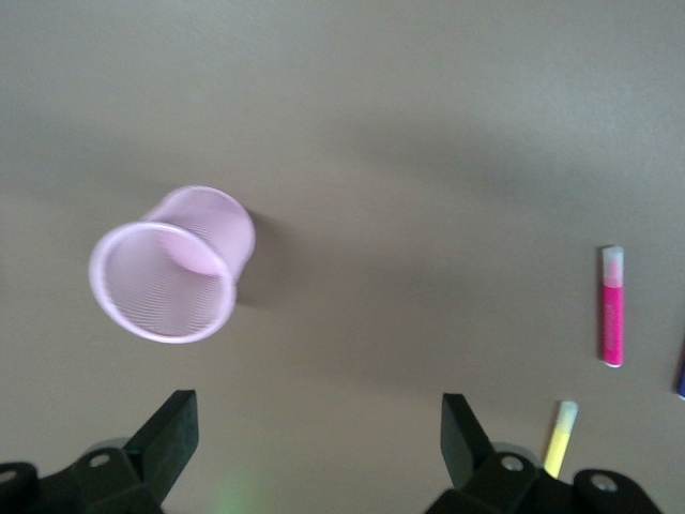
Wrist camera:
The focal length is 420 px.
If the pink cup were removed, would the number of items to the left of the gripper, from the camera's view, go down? yes
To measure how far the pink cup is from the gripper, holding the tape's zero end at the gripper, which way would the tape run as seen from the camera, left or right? left
